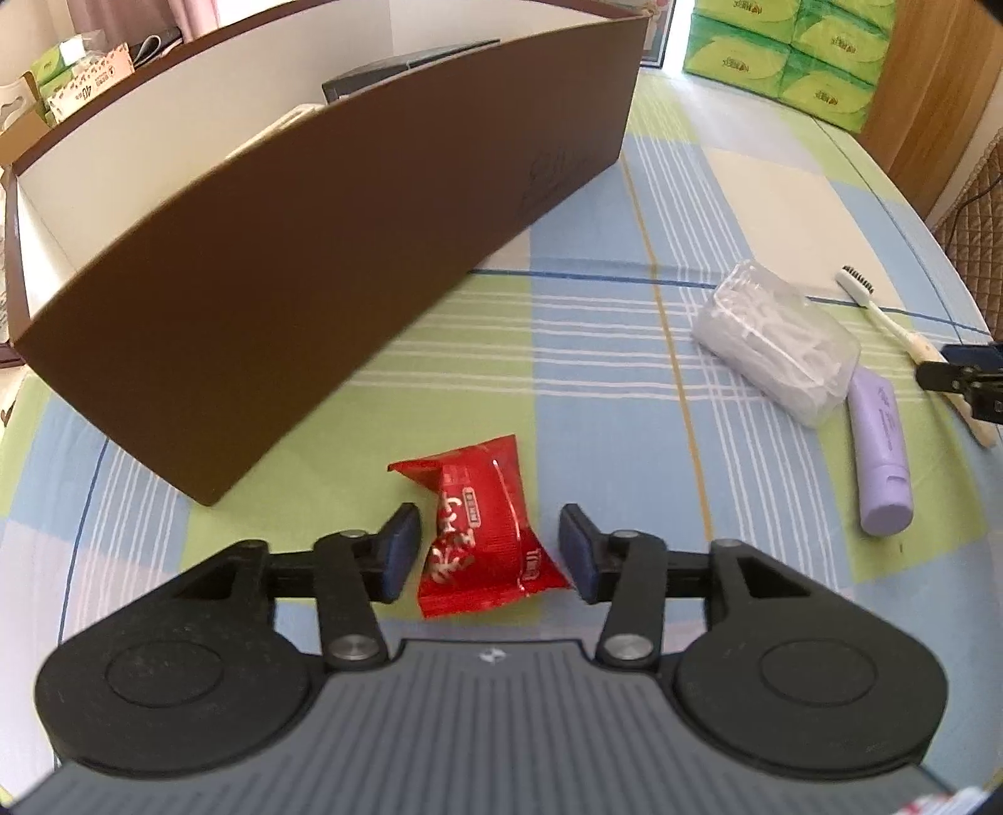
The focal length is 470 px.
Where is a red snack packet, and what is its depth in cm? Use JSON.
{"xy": [486, 558], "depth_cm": 12.8}
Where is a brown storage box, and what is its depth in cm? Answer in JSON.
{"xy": [193, 321], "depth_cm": 11.6}
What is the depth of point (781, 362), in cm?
18.8
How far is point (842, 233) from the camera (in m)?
0.280
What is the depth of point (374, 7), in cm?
28.8
